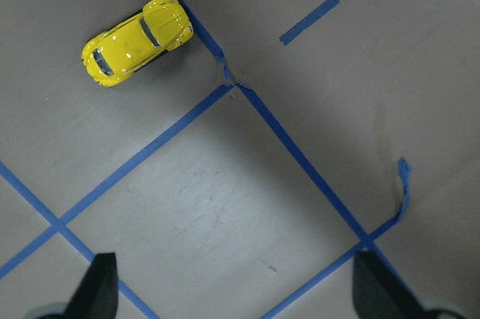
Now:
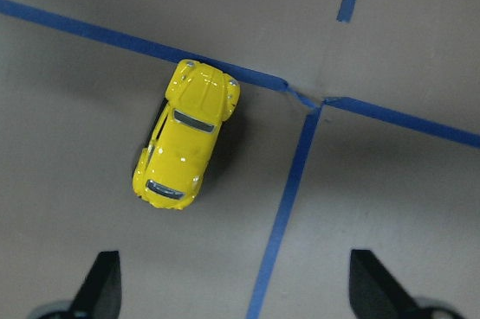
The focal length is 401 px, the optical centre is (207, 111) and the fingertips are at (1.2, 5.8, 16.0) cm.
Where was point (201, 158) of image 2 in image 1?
[139, 58]
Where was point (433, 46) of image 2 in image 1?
[324, 96]
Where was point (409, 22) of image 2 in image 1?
[320, 71]
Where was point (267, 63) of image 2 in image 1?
[219, 34]
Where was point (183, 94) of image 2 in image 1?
[154, 12]
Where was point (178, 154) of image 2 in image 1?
[126, 45]
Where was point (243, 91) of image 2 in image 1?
[193, 40]
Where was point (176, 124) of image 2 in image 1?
[137, 26]
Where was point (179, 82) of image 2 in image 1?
[157, 4]
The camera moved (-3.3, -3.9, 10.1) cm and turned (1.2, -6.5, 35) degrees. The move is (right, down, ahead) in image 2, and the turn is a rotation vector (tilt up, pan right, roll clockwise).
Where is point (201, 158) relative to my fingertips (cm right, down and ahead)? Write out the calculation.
Match in image 1: (139, 58)
Lens distortion: small
With the camera's turn undone = (139, 58) rotated by (-1.2, 6.5, -35) degrees = (167, 101)
Shift in y = 101 - 158 = -57 px
Pixels from centre = 101 - 111 = -10 px
Depth = (focal length * move down - pixels from centre * move ahead) / shift = (401 * (-3.9) - (-10) * 10.1) / (-57) = (-1563.9 - (-101)) / (-57) = -1462.9 / (-57) = 25.7 cm
Right of the camera = (x - centre x) * depth / focal length = (201 - 207) * 25.7 / 401 = -0.4 cm
Down from the camera = (y - centre y) * depth / focal length = (158 - 111) * 25.7 / 401 = 3.0 cm
Offset = (right, down, depth) - fingertips = (-0.4, 3.0, 25.7) - (1.2, 5.8, 16.0) = (-1.6, -2.8, 9.7) cm
Between the fingers? no
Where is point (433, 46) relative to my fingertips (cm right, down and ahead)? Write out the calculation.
Match in image 1: (324, 96)
Lens distortion: small
With the camera's turn undone = (324, 96) rotated by (-1.2, 6.5, -35) degrees = (343, 23)
Shift in x = 343 - 433 = -90 px
Pixels from centre = 343 - 207 = 136 px
Depth = (focal length * move right - pixels from centre * move ahead) / shift = (401 * (-3.3) - 136 * 10.1) / (-90) = (-1323.3 - 1373.6) / (-90) = -2696.9 / (-90) = 30.0 cm
Right of the camera = (x - centre x) * depth / focal length = (433 - 207) * 30.0 / 401 = 16.9 cm
Down from the camera = (y - centre y) * depth / focal length = (46 - 111) * 30.0 / 401 = -4.9 cm
Offset = (right, down, depth) - fingertips = (16.9, -4.9, 30.0) - (1.2, 5.8, 16.0) = (15.7, -10.7, 14.0) cm
Between the fingers? no
